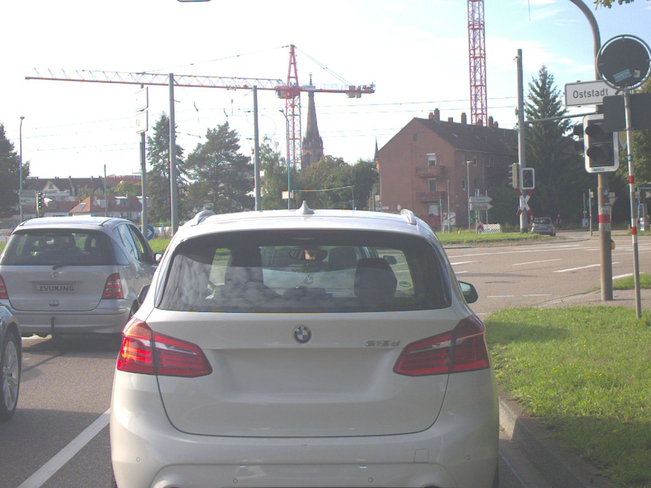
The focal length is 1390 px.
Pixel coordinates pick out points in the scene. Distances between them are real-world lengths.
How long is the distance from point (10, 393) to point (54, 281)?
5.31 meters

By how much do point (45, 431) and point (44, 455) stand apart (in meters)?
1.00

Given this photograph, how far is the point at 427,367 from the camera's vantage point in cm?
591

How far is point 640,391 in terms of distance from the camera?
10622 millimetres

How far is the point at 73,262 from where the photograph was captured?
15.6 meters

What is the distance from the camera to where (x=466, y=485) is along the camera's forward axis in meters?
5.83

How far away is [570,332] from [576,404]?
575 cm

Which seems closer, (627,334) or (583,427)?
(583,427)

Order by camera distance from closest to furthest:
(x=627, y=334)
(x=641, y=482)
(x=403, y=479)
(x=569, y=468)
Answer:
(x=403, y=479), (x=641, y=482), (x=569, y=468), (x=627, y=334)

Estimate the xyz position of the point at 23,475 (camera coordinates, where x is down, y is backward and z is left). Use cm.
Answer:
(139, -842, 182)

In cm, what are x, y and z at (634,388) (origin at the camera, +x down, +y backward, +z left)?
(111, -1074, -238)

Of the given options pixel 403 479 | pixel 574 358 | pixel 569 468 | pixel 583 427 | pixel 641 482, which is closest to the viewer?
pixel 403 479

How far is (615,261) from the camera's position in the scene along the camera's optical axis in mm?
38629

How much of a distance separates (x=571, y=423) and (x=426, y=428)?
12.1ft

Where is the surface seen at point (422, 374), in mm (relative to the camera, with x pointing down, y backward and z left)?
(552, -5931, -411)

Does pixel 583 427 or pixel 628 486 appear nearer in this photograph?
pixel 628 486

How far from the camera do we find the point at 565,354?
13258 millimetres

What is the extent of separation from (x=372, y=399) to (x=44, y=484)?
2.99 meters

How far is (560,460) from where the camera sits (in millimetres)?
8113

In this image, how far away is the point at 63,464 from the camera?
879cm

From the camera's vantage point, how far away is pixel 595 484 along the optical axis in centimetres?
730

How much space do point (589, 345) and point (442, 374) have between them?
332 inches

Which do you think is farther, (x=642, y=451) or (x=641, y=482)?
(x=642, y=451)
